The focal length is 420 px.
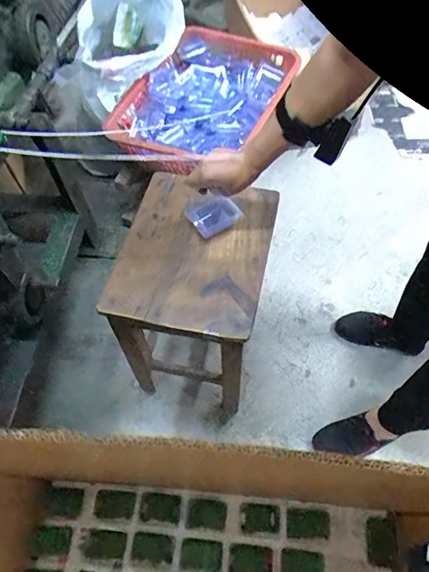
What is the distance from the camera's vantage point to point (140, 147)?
1128 mm

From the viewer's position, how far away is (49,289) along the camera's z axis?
948 millimetres

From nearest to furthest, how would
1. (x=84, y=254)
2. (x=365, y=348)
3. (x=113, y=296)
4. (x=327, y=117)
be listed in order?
(x=327, y=117) < (x=113, y=296) < (x=365, y=348) < (x=84, y=254)

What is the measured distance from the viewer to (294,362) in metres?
1.126

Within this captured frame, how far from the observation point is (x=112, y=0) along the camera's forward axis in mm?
1166

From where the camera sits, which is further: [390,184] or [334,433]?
[390,184]

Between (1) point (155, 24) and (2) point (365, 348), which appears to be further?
(1) point (155, 24)

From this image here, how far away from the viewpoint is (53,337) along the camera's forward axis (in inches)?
42.97

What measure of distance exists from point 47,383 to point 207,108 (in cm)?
86.2

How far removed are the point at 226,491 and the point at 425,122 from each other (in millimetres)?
1658

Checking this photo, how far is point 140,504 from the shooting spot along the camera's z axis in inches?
26.39

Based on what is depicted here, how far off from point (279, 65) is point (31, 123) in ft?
2.471

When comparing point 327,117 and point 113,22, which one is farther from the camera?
point 113,22

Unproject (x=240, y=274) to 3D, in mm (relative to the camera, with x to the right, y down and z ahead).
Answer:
(44, -19, 698)

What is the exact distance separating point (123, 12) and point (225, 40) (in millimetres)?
308

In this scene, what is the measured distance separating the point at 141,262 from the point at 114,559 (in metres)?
0.464

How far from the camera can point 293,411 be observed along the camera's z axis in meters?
1.050

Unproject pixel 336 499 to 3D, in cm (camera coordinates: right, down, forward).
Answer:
(19.8, 34.5, 67.4)

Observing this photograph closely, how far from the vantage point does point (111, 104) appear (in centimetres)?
108.9

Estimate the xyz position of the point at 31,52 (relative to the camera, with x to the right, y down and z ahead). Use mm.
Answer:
(-375, -477, 852)

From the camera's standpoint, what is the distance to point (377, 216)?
4.630 feet

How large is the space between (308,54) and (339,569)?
1.771 metres

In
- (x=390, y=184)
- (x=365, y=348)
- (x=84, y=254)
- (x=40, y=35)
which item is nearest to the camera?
(x=40, y=35)
